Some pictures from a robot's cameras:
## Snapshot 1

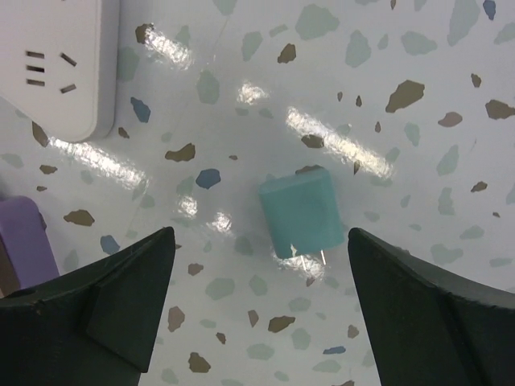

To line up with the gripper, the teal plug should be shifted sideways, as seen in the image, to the left.
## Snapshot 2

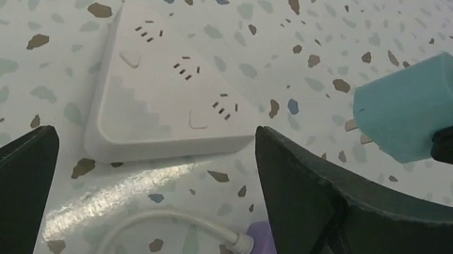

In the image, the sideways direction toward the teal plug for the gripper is right.
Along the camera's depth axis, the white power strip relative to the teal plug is farther.
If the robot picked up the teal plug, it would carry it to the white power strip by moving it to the left in the frame.
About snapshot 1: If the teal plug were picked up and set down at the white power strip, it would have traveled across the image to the left.
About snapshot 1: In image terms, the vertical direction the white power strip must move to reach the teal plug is down.
